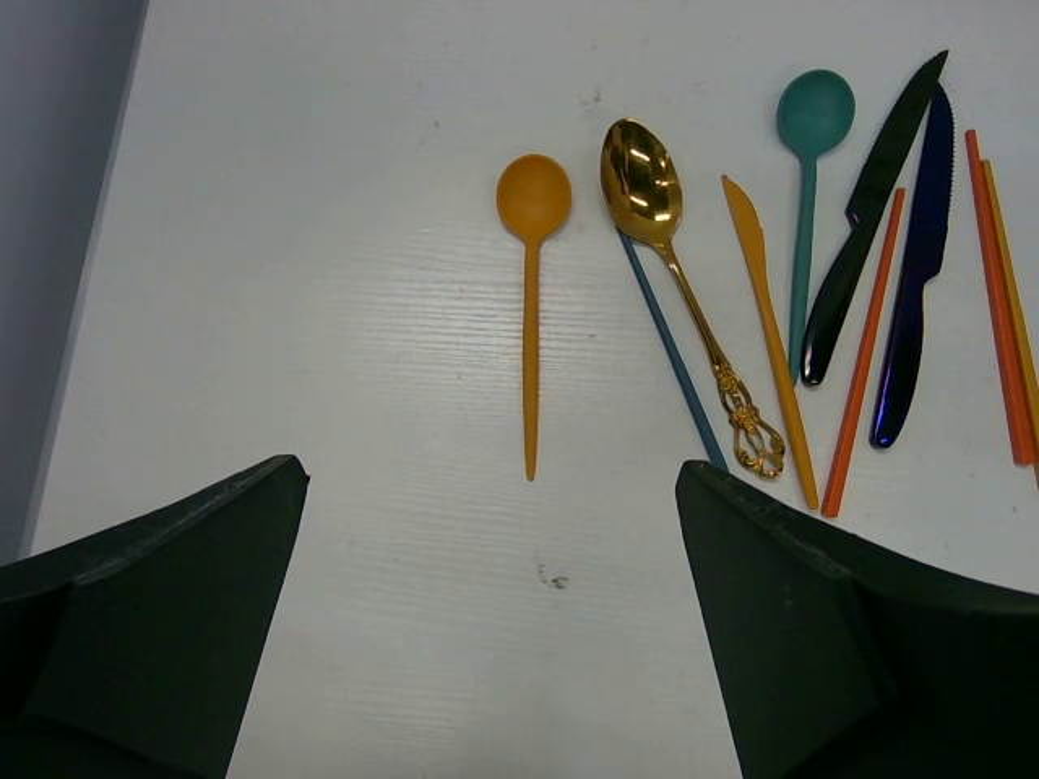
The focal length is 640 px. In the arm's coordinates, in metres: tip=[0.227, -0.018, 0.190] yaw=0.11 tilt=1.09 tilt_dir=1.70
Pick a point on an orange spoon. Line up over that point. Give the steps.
Orange spoon: pixel (531, 185)
Spot straight below the gripper: (518, 504)
Gap right in the image ≈ 0.008 m
Gap up in the image ≈ 0.170 m
Image right, in the arm's axes = (cos(yaw), sin(yaw)) = (cos(0.11), sin(0.11)) = (0.994, 0.110)
Image up, in the arm's axes = (-sin(yaw), cos(yaw)) = (-0.110, 0.994)
Move = gap right × image right + gap up × image up = 0.008 × (0.994, 0.110) + 0.170 × (-0.110, 0.994) = (-0.011, 0.170) m
New position = tip + move = (0.227, -0.018) + (-0.011, 0.170) = (0.216, 0.152) m
Length of the move = √((-0.011)² + 0.170²) = 0.170 m
Lined up to begin with (within 0.02 m)? 0.170 ≥ 0.02, so no
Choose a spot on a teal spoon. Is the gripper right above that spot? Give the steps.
Teal spoon: pixel (817, 104)
Spot straight below the gripper: (518, 504)
Gap right in the image ≈ 0.165 m
Gap up in the image ≈ 0.215 m
Image right, in the arm's axes = (cos(yaw), sin(yaw)) = (cos(0.11), sin(0.11)) = (0.994, 0.110)
Image up, in the arm's axes = (-sin(yaw), cos(yaw)) = (-0.110, 0.994)
Move = gap right × image right + gap up × image up = 0.165 × (0.994, 0.110) + 0.215 × (-0.110, 0.994) = (0.140, 0.232) m
New position = tip + move = (0.227, -0.018) + (0.140, 0.232) = (0.367, 0.214) m
Length of the move = √(0.140² + 0.232²) = 0.271 m
Lined up (within 0.02 m)? 0.271 ≥ 0.02, so no
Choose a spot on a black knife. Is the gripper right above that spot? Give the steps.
Black knife: pixel (885, 161)
Spot straight below the gripper: (518, 504)
Gap right in the image ≈ 0.204 m
Gap up in the image ≈ 0.187 m
Image right, in the arm's axes = (cos(yaw), sin(yaw)) = (cos(0.11), sin(0.11)) = (0.994, 0.110)
Image up, in the arm's axes = (-sin(yaw), cos(yaw)) = (-0.110, 0.994)
Move = gap right × image right + gap up × image up = 0.204 × (0.994, 0.110) + 0.187 × (-0.110, 0.994) = (0.182, 0.208) m
New position = tip + move = (0.227, -0.018) + (0.182, 0.208) = (0.409, 0.190) m
Length of the move = √(0.182² + 0.208²) = 0.276 m
Lined up (within 0.02 m)? 0.276 ≥ 0.02, so no
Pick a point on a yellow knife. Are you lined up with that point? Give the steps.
Yellow knife: pixel (744, 218)
Spot straight below the gripper: (518, 504)
Gap right in the image ≈ 0.125 m
Gap up in the image ≈ 0.156 m
Image right, in the arm's axes = (cos(yaw), sin(yaw)) = (cos(0.11), sin(0.11)) = (0.994, 0.110)
Image up, in the arm's axes = (-sin(yaw), cos(yaw)) = (-0.110, 0.994)
Move = gap right × image right + gap up × image up = 0.125 × (0.994, 0.110) + 0.156 × (-0.110, 0.994) = (0.107, 0.169) m
New position = tip + move = (0.227, -0.018) + (0.107, 0.169) = (0.334, 0.151) m
Length of the move = √(0.107² + 0.169²) = 0.200 m
Lined up (within 0.02 m)? 0.200 ≥ 0.02, so no
